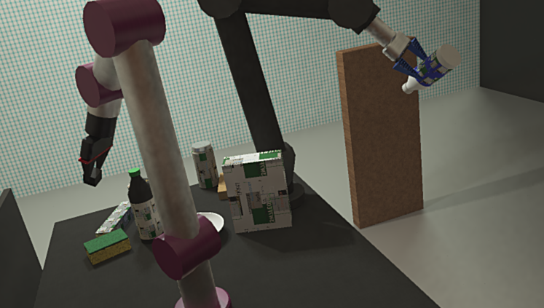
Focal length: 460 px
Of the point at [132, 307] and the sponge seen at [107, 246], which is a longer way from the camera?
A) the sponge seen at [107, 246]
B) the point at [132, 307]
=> A)
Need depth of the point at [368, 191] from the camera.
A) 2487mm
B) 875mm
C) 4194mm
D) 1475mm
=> A)
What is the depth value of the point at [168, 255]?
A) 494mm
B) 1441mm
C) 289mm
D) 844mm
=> D)
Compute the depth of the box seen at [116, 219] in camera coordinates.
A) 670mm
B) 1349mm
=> B)
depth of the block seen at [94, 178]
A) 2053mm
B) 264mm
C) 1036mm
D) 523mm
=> C)
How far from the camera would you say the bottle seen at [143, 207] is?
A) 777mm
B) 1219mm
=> B)
